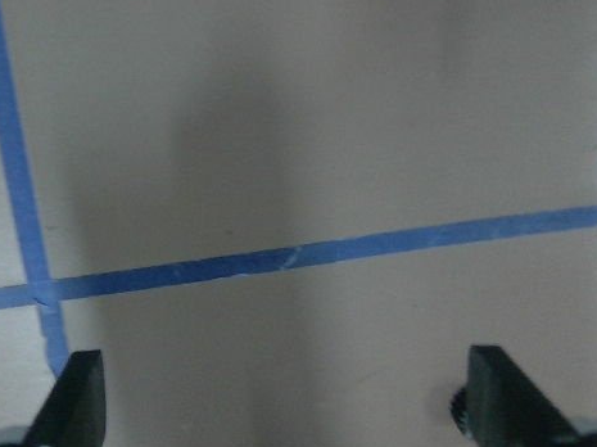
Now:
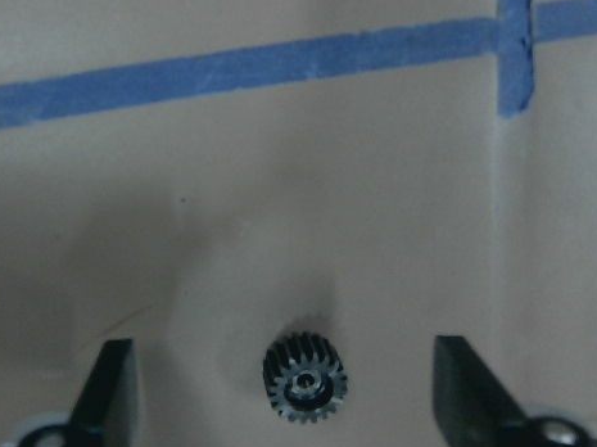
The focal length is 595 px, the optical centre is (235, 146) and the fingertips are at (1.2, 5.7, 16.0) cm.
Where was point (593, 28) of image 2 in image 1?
out of view
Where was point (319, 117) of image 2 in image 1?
[497, 260]
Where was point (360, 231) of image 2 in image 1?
[515, 326]
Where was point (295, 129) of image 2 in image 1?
[483, 266]
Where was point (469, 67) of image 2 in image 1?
[586, 232]
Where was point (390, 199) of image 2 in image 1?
[535, 308]
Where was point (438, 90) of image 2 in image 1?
[568, 245]
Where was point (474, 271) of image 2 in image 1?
[583, 352]
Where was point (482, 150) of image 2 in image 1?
[592, 280]
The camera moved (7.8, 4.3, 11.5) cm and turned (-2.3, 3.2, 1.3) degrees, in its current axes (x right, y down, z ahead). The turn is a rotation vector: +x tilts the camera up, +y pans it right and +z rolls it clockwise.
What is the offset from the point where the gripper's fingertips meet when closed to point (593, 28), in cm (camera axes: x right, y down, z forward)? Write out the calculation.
Match in image 1: out of view, so can't triangulate
Depth by eye ≈ 15.2 cm
Right of the camera = (x - centre x) · depth / focal length = (593 - 235) · 15.2 / 595 = 9.1 cm
Down from the camera = (y - centre y) · depth / focal length = (28 - 146) · 15.2 / 595 = -3.0 cm
Offset = (right, down, depth) - fingertips = (9.1, -3.0, 15.2) - (1.2, 5.7, 16.0) = (7.9, -8.7, -0.8) cm
Between the fingers? no
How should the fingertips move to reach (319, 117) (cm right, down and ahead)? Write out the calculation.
Match in image 1: (497, 260)
Lens distortion: small
Corrected for the turn = (497, 260) rotated by (2.3, -3.2, -1.3) degrees = (459, 228)
Shift in x = 459 - 319 = 140 px
Pixels from centre = 459 - 235 = 224 px
Depth = (focal length · move right - pixels from centre · move ahead) / shift = (595 · 7.8 - 224 · 11.5) / 140 = (4641 - 2576) / 140 = 2065 / 140 = 14.8 cm
Right of the camera = (x - centre x) · depth / focal length = (319 - 235) · 14.8 / 595 = 2.1 cm
Down from the camera = (y - centre y) · depth / focal length = (117 - 146) · 14.8 / 595 = -0.7 cm
Offset = (right, down, depth) - fingertips = (2.1, -0.7, 14.8) - (1.2, 5.7, 16.0) = (0.9, -6.4, -1.2) cm
Between the fingers? no
